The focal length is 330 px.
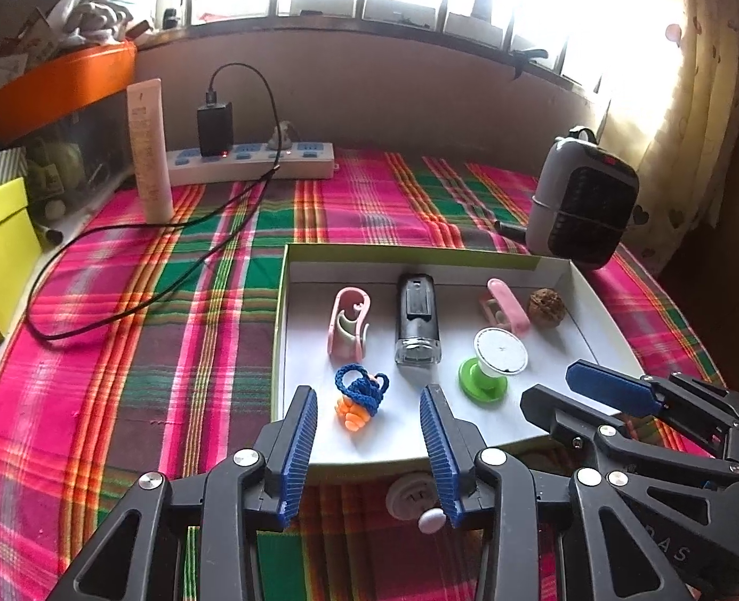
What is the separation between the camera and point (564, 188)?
0.825 ft

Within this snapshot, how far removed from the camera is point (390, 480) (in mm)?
136

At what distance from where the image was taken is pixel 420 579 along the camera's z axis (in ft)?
0.358

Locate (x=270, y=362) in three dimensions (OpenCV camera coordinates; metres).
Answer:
(-0.059, 0.036, 0.187)

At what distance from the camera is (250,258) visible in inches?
9.96

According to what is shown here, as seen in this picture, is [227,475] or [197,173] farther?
[197,173]

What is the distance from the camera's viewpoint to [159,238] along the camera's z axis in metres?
0.261

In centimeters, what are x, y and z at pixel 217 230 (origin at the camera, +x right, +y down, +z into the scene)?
(-14.1, -6.5, 27.7)

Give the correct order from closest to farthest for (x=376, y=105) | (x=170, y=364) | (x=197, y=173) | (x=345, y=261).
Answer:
(x=170, y=364), (x=345, y=261), (x=197, y=173), (x=376, y=105)

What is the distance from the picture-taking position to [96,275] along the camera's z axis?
0.706ft

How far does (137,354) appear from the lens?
6.86 inches

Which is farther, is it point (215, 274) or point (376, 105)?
point (376, 105)

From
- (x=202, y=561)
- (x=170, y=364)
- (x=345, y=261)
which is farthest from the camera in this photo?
(x=345, y=261)

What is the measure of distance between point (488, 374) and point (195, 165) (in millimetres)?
382

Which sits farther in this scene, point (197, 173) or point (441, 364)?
point (197, 173)

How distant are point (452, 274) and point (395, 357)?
0.087 meters

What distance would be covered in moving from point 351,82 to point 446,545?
572 mm

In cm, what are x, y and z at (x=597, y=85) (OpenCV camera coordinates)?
(52.0, -49.7, 49.3)

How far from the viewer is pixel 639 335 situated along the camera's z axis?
9.86 inches

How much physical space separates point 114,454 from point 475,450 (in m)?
0.180

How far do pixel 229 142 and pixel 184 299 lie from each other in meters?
0.255

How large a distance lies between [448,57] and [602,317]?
0.482m

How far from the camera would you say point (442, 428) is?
9.1 cm
